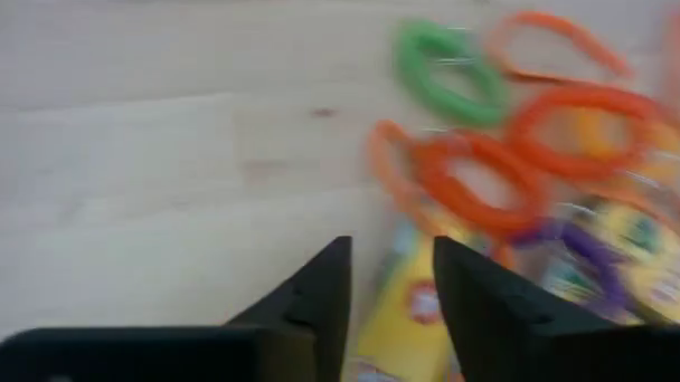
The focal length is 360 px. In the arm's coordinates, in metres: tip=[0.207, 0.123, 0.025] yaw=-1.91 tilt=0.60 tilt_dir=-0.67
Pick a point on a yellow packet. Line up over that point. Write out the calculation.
Yellow packet: at (414, 315)
Going straight down, the gripper lands at: (365, 251)
Gap right in the image: about 0.015 m
Gap up in the image: about -0.023 m
Image right, in the arm's axes = (cos(yaw), sin(yaw)) = (cos(-1.91), sin(-1.91)) = (-0.333, -0.943)
Image up, in the arm's axes = (-sin(yaw), cos(yaw)) = (0.943, -0.333)
Move = gap right * image right + gap up * image up = 0.015 * (-0.333, -0.943) + (-0.023) * (0.943, -0.333) = (-0.027, -0.006) m
New position = tip + move = (0.207, 0.123) + (-0.027, -0.006) = (0.180, 0.117) m
Length of the move = sqrt((-0.027)^2 + (-0.006)^2) = 0.028 m
Lined up to begin with (within 0.02 m)? 0.028 >= 0.02, so no
